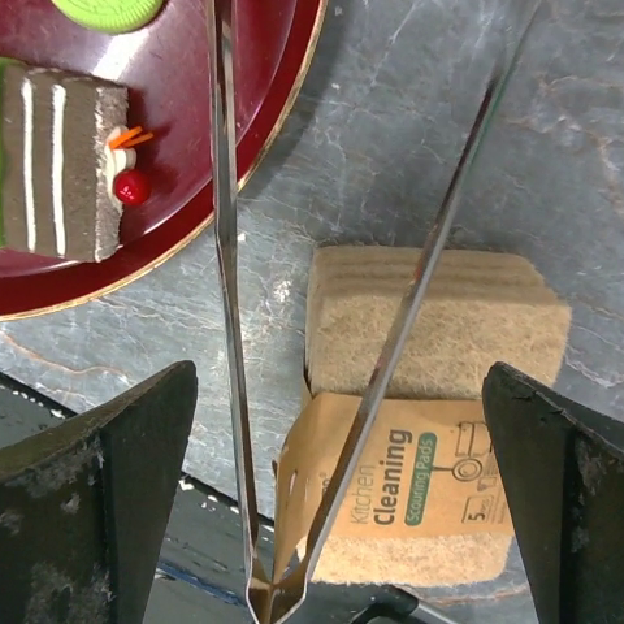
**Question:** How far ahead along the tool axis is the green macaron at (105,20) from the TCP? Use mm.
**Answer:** 109 millimeters

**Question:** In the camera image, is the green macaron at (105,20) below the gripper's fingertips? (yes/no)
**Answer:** no

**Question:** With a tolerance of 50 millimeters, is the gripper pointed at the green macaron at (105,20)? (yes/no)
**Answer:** no

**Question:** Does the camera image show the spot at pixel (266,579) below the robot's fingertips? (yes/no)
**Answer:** yes

